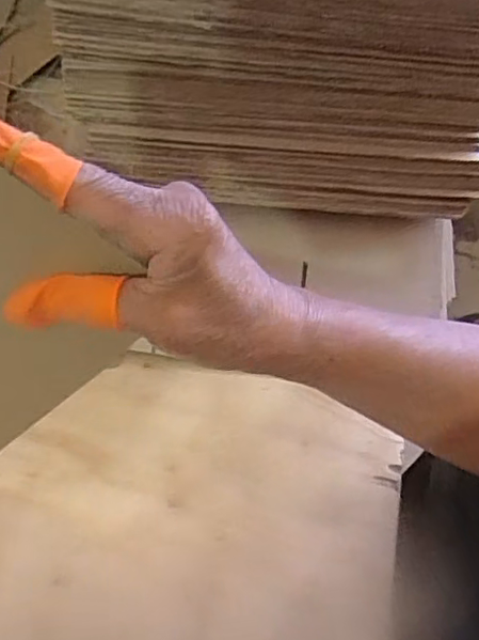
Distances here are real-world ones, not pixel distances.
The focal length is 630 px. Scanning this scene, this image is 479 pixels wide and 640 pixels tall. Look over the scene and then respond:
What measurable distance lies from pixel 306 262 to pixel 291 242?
0.073ft

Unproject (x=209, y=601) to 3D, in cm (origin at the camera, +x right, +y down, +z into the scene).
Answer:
(-2.1, 19.0, 43.7)

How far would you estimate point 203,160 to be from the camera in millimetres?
529

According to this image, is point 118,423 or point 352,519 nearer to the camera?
point 352,519

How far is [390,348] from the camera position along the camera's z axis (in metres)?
0.30

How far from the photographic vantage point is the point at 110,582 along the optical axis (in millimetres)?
444

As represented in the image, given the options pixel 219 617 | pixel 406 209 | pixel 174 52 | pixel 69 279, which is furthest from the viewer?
pixel 406 209

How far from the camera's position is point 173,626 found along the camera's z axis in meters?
0.43

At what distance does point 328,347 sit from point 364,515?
0.21 metres

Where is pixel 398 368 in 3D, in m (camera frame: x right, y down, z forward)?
(0.075, 0.022, 0.302)

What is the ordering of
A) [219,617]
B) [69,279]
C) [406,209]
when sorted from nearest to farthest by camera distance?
[69,279] → [219,617] → [406,209]

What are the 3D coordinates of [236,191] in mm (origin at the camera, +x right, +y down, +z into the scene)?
(-3, -110, 539)

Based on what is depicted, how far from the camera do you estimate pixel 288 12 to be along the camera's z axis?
44.6cm

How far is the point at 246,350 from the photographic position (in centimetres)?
27.1

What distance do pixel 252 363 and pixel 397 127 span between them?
0.31 meters

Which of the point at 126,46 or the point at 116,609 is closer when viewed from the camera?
the point at 116,609

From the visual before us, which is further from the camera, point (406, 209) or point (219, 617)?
point (406, 209)

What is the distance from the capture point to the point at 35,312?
0.26m

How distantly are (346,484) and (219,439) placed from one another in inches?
4.15

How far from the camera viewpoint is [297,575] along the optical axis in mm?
444

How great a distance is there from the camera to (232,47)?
47.3cm

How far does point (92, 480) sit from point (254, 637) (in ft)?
0.54

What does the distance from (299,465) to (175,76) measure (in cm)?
31.9
